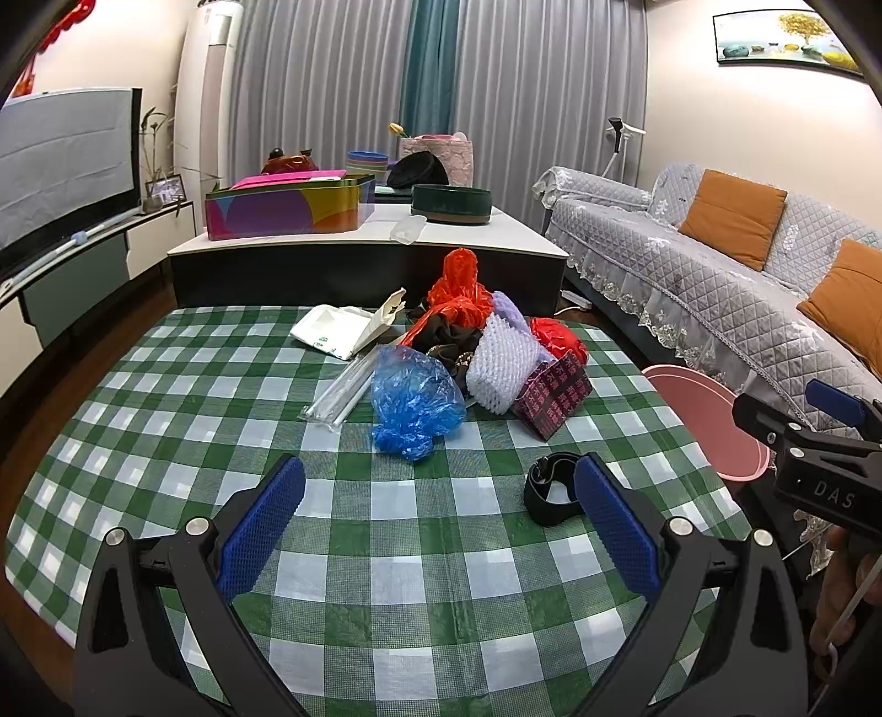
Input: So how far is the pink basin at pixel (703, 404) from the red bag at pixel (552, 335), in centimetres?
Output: 36.0 centimetres
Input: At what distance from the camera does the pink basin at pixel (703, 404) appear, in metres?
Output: 0.456 metres
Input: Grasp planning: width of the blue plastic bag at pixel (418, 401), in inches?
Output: 3.1 inches
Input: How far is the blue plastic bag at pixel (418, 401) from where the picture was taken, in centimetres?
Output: 25.3 centimetres
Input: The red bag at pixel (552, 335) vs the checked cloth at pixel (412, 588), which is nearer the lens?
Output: The checked cloth
